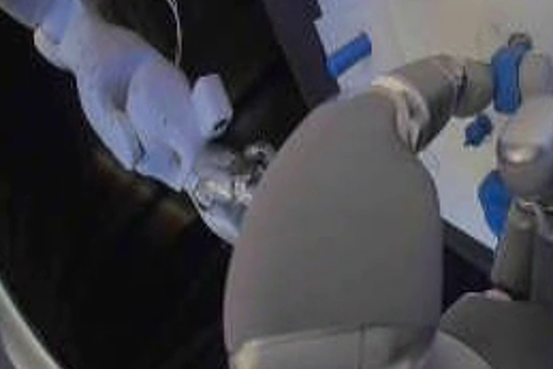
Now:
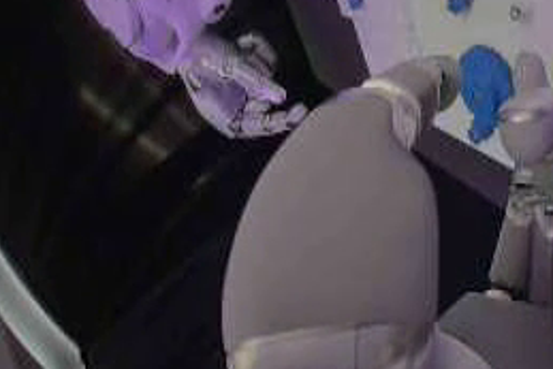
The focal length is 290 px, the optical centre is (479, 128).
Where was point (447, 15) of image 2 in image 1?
[465, 140]
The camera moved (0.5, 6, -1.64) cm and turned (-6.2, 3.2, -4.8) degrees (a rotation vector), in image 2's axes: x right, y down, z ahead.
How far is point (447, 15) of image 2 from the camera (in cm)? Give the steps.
In image 1: (465, 140)
Lens distortion: too large to triangulate
Depth ≈ 24.3 cm
